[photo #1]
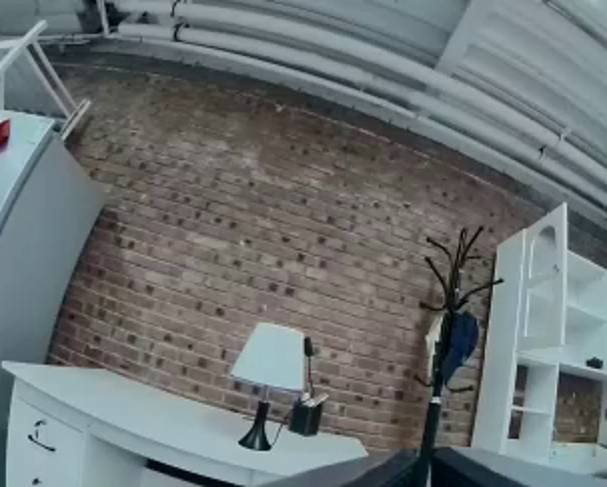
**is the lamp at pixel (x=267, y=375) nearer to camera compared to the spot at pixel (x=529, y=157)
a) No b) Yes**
b) Yes

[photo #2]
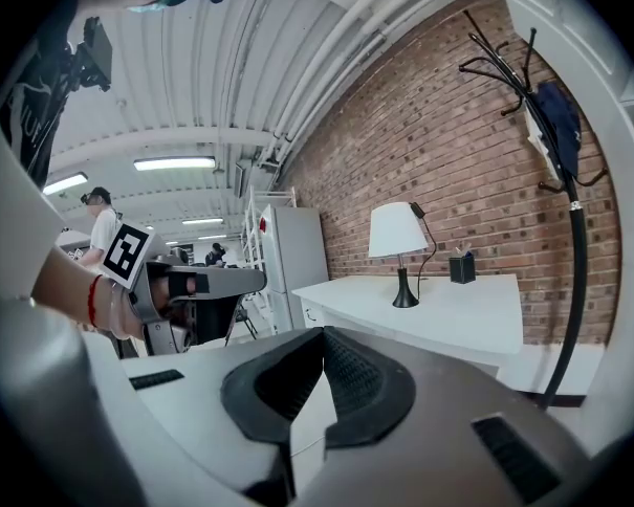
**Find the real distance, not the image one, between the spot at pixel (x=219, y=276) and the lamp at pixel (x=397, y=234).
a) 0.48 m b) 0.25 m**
a) 0.48 m

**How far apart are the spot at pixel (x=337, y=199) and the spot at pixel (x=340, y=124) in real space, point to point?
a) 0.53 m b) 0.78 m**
b) 0.78 m

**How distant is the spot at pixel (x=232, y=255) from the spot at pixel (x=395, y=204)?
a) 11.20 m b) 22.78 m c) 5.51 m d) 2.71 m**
c) 5.51 m

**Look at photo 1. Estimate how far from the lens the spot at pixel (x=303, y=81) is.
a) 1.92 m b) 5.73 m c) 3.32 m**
a) 1.92 m

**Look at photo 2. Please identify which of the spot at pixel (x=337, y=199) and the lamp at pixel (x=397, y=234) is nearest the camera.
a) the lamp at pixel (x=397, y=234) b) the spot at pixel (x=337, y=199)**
a) the lamp at pixel (x=397, y=234)

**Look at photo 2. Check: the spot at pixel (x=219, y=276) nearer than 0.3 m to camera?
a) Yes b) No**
a) Yes

